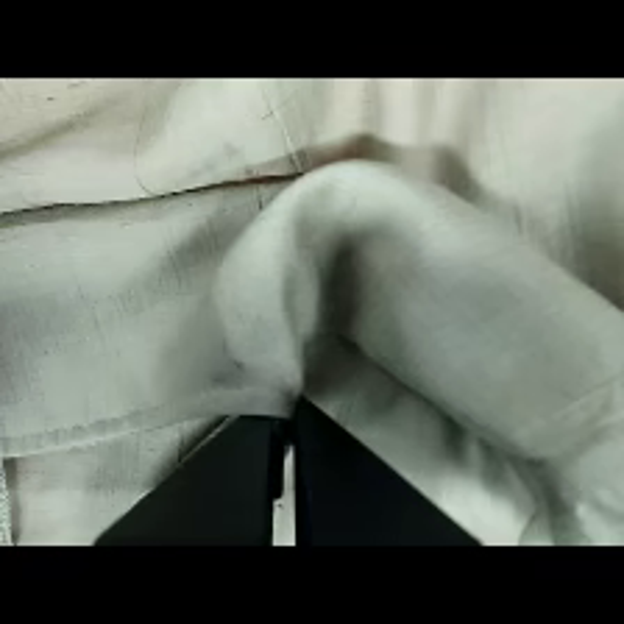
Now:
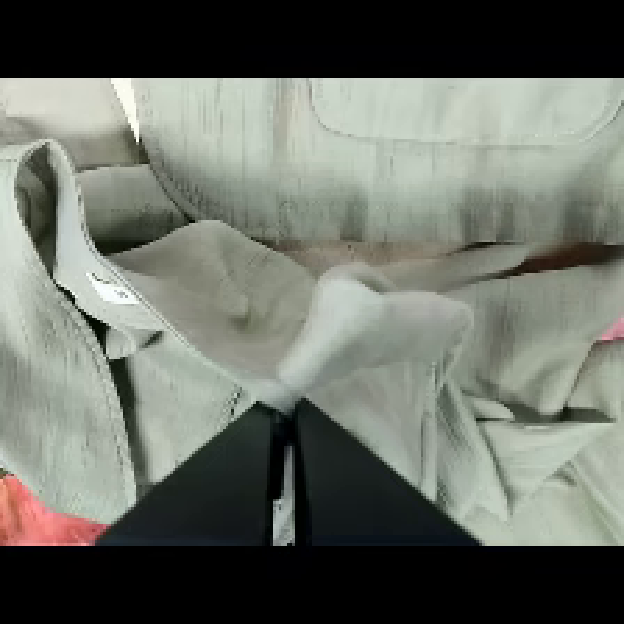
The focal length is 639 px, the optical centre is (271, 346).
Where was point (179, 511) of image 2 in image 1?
on the gripper
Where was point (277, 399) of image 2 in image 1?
moved
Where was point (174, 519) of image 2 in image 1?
on the gripper
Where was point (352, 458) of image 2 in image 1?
on the gripper
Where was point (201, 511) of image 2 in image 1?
on the gripper
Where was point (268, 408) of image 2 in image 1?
on the gripper
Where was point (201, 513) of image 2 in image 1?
on the gripper
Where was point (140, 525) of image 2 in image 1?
on the gripper
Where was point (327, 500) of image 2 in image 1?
on the gripper
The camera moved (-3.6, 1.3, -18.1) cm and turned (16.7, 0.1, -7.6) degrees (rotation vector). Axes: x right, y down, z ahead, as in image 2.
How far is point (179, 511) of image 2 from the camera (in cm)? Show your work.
In image 1: it moves with the camera, so can't triangulate
Estimated depth ≈ 10.5 cm
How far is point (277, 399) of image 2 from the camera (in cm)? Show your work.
In image 1: it moved, so can't triangulate
Estimated depth ≈ 15.3 cm
